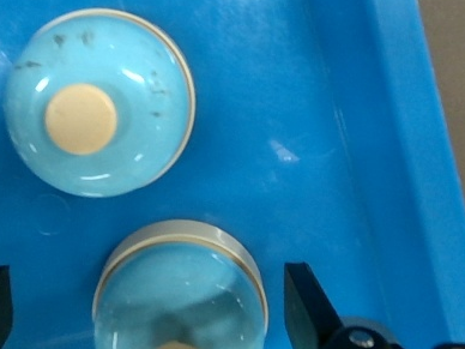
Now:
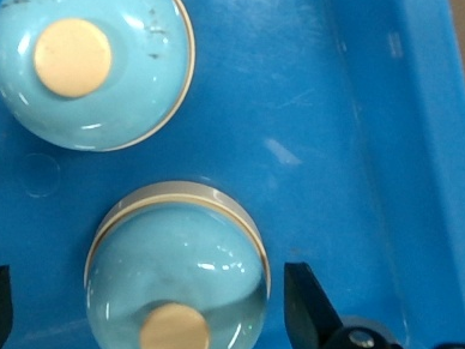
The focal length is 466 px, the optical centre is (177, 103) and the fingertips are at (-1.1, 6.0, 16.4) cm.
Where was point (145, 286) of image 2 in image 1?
[149, 324]
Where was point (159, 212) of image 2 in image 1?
[164, 252]
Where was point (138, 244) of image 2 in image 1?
[144, 283]
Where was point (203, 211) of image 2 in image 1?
[203, 251]
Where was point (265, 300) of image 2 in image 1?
[262, 333]
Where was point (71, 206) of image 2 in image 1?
[80, 241]
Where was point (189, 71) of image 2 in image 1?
[191, 119]
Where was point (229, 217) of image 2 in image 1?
[227, 256]
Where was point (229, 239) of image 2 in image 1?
[227, 277]
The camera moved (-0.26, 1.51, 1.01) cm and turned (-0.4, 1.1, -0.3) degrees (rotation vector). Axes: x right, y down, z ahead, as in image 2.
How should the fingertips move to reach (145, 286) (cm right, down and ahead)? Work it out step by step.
Match in image 1: (149, 324)
Lens distortion: small
With the camera's turn undone = (149, 324) rotated by (0.4, -1.1, 0.3) degrees = (139, 320)
Shift in y = 320 - 286 = 34 px
Pixels from centre = 320 - 103 = 217 px
Depth = (focal length * move down - pixels from centre * move ahead) / shift = (466 * 1.51 - 217 * 1.01) / 34 = (703.66 - 219.17) / 34 = 484.49 / 34 = 14.2 cm
Right of the camera = (x - centre x) * depth / focal length = (145 - 177) * 14.2 / 466 = -1.0 cm
Down from the camera = (y - centre y) * depth / focal length = (286 - 103) * 14.2 / 466 = 5.6 cm
Offset = (right, down, depth) - fingertips = (-1.0, 5.6, 14.2) - (-1.1, 6.0, 16.4) = (0.1, -0.4, -2.2) cm
Between the fingers? yes
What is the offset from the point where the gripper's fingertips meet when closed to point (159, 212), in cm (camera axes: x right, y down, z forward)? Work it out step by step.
Match in image 1: (164, 252)
Lens distortion: small
With the camera's turn undone = (164, 252) rotated by (0.4, -1.1, 0.3) degrees = (154, 248)
Shift in y = 248 - 212 = 36 px
Pixels from centre = 248 - 103 = 145 px
Depth = (focal length * move down - pixels from centre * move ahead) / shift = (466 * 1.51 - 145 * 1.01) / 36 = (703.66 - 146.45) / 36 = 557.21 / 36 = 15.5 cm
Right of the camera = (x - centre x) * depth / focal length = (159 - 177) * 15.5 / 466 = -0.6 cm
Down from the camera = (y - centre y) * depth / focal length = (212 - 103) * 15.5 / 466 = 3.6 cm
Offset = (right, down, depth) - fingertips = (-0.6, 3.6, 15.5) - (-1.1, 6.0, 16.4) = (0.5, -2.4, -0.9) cm
Between the fingers? no
